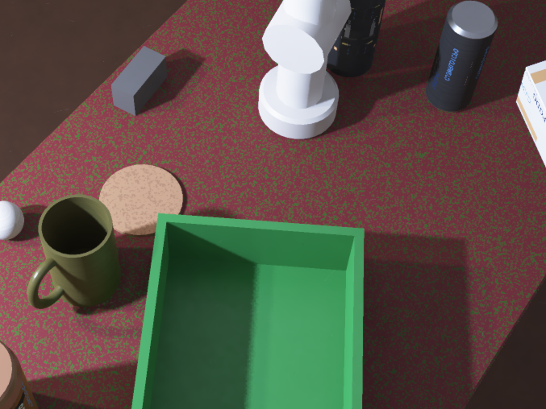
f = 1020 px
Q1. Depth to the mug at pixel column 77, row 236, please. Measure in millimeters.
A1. 1014 millimetres

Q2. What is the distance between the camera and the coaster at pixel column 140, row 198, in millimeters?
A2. 1072 millimetres

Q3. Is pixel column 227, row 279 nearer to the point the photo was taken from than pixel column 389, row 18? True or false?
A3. True

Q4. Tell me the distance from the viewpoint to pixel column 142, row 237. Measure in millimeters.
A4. 1053 millimetres

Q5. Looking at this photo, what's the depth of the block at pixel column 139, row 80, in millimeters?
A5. 1113 millimetres

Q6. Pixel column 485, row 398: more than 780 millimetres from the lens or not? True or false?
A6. True

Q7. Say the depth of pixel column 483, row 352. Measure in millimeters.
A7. 1005 millimetres

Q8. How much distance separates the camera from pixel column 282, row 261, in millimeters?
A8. 1032 millimetres

